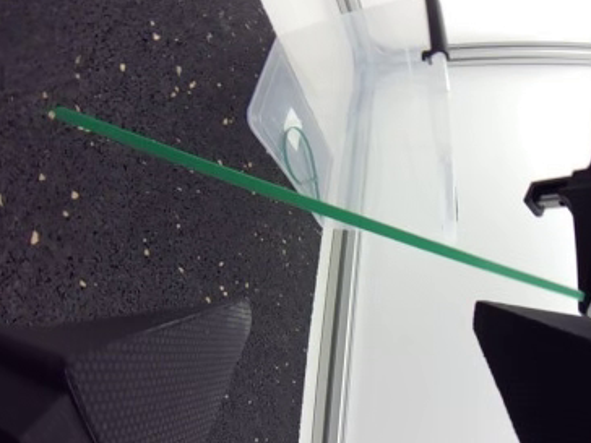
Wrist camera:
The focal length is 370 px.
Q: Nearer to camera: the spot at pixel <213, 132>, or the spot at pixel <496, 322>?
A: spot at pixel <496, 322>
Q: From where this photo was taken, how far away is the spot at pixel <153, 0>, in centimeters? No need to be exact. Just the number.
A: 21
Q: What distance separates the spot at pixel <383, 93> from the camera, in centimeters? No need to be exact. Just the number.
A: 29
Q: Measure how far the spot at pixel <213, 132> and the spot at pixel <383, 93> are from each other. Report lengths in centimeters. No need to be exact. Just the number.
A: 14
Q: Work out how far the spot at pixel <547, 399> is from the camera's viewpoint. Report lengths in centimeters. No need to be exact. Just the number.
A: 5
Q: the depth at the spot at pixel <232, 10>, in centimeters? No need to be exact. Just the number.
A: 30
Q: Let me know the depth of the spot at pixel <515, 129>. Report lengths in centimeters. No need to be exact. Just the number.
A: 61
